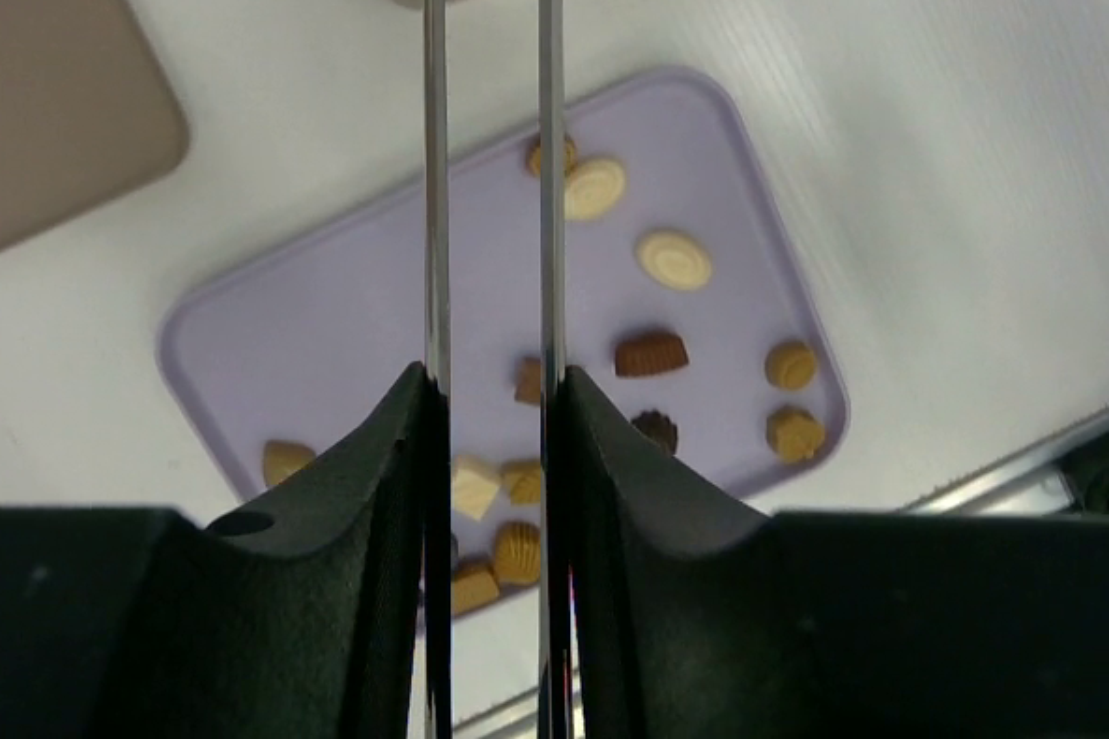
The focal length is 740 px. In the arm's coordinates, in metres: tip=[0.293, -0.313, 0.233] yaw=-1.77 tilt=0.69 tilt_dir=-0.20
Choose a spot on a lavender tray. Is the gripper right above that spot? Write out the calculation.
Lavender tray: pixel (296, 341)
Where the gripper would land: (499, 250)
Error right in the image ≈ -0.103 m
Error up in the image ≈ -0.046 m
Image right, in the arm's axes = (cos(yaw), sin(yaw)) = (cos(-1.77), sin(-1.77)) = (-0.198, -0.980)
Image up, in the arm's axes = (-sin(yaw), cos(yaw)) = (0.980, -0.198)
Move = error right × image right + error up × image up = -0.103 × (-0.198, -0.980) + (-0.046) × (0.980, -0.198) = (-0.025, 0.110) m
Goal = tip + move = (0.293, -0.313) + (-0.025, 0.110) = (0.268, -0.203) m
Length of the move = √((-0.025)² + 0.110²) = 0.113 m
Lined up (within 0.02 m)? 0.113 ≥ 0.02, so no
